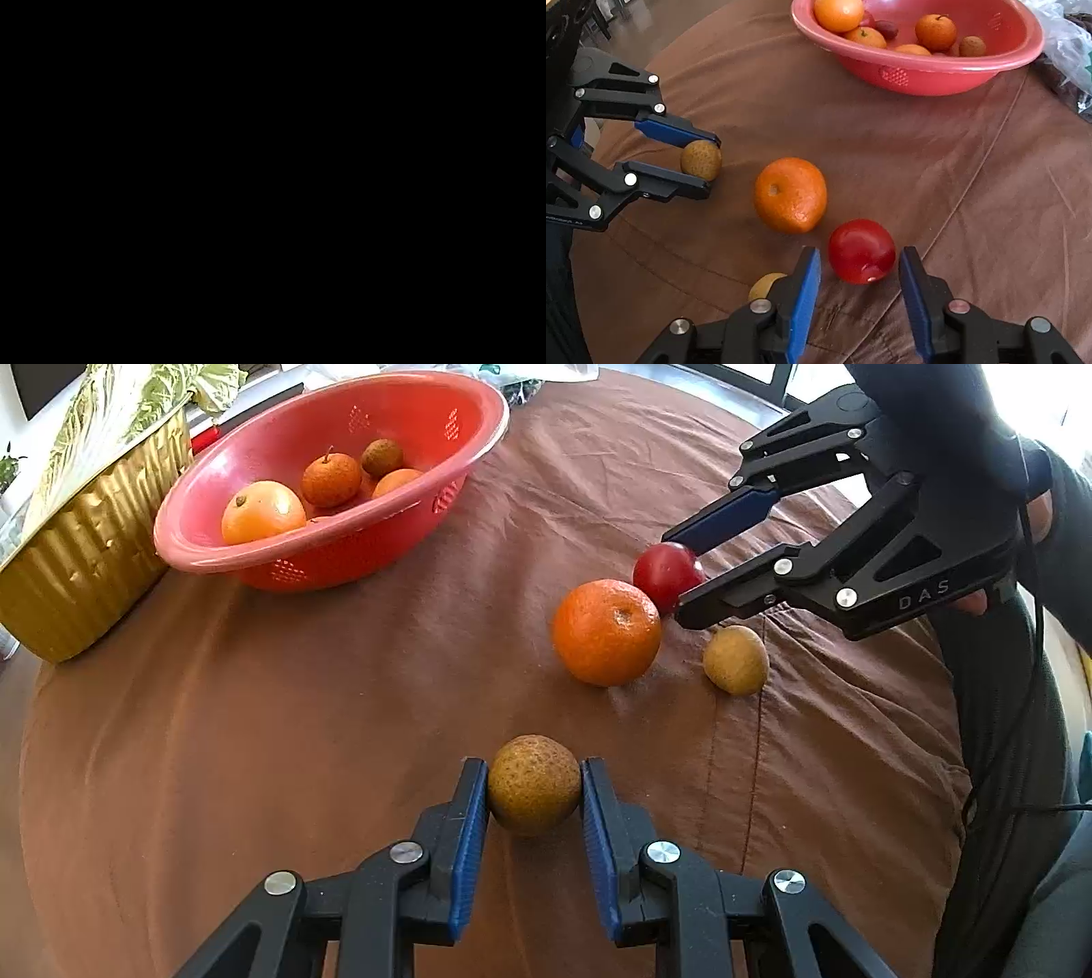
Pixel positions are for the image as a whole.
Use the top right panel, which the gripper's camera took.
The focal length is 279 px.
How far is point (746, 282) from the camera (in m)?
0.135
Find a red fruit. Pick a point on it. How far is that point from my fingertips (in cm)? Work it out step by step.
Where the fingertips would meet: pixel (860, 261), depth ≈ 12.9 cm
Red fruit: pixel (861, 250), depth ≈ 11.9 cm
Forward = object depth - fingertip depth = 11.9 - 12.9 = -1.0 cm
Right of the fingertips ≈ 0.0 cm
Down from the fingertips ≈ -0.8 cm
Distance = √(forward² + right² + down²) = √((-1.0)² + 0.0² + (-0.8)²) = 1.3 cm
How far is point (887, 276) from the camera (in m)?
0.134
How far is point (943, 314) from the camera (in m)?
0.075
